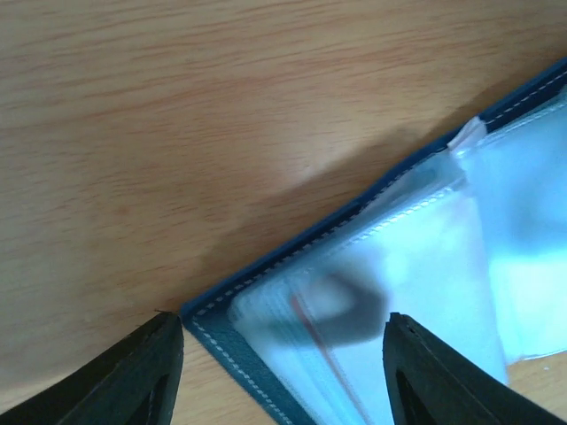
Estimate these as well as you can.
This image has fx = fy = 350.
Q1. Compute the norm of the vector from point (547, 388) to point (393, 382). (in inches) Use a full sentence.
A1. A straight line from point (547, 388) to point (393, 382) would be 5.5in long.

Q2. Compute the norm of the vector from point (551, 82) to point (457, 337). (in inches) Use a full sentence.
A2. A straight line from point (551, 82) to point (457, 337) would be 3.3in long.

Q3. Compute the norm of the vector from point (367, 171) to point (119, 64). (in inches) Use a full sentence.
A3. A straight line from point (367, 171) to point (119, 64) would be 2.6in long.

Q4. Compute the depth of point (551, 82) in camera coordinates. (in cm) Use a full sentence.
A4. Point (551, 82) is at a depth of 10.1cm.

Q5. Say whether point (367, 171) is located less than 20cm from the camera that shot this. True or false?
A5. true

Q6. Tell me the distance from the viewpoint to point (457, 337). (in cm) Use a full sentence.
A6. Relative to the camera, point (457, 337) sits at a depth of 11.2cm.

